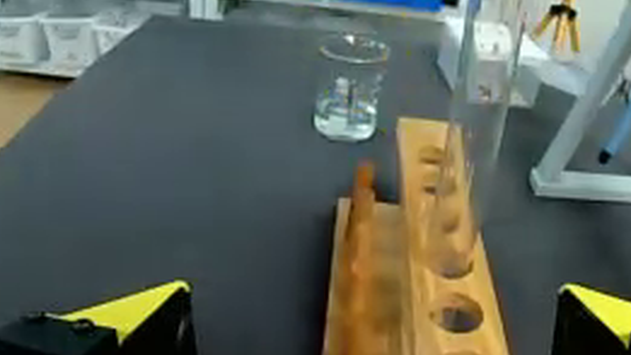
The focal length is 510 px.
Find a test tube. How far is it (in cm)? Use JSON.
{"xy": [494, 8], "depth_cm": 15.8}
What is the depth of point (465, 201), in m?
0.19
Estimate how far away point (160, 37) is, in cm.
65.0
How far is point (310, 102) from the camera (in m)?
0.53
